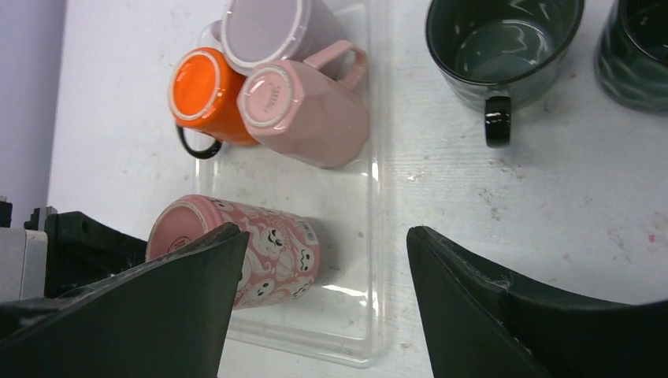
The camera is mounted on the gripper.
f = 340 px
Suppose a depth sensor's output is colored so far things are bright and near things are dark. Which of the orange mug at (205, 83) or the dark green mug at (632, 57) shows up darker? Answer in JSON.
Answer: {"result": "the dark green mug"}
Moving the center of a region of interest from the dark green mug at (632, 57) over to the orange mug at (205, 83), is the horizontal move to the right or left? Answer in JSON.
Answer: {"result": "left"}
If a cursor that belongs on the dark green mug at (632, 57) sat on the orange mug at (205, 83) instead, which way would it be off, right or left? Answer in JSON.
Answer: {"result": "left"}
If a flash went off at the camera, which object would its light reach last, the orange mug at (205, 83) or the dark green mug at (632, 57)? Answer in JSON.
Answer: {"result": "the orange mug"}
